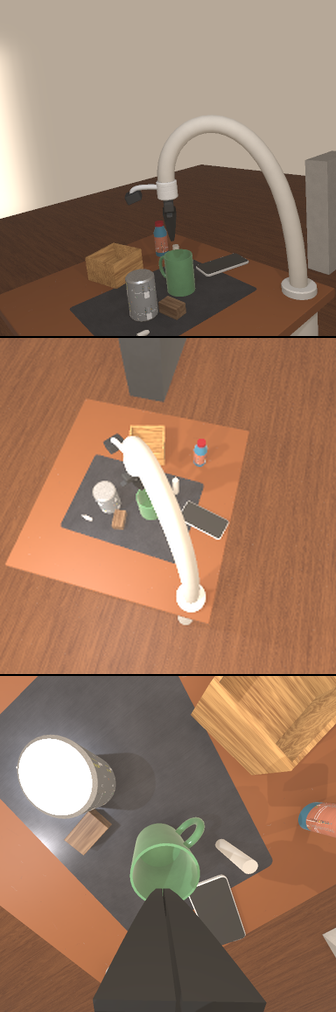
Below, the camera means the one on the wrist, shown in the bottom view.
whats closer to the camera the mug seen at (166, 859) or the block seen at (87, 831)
the block

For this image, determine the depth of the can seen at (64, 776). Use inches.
5.9 in

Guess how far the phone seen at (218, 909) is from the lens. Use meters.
0.345 m

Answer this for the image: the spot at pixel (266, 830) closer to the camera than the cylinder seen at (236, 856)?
nope

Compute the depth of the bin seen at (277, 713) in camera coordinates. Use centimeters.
25.5 cm

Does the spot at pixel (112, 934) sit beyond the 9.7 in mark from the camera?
yep

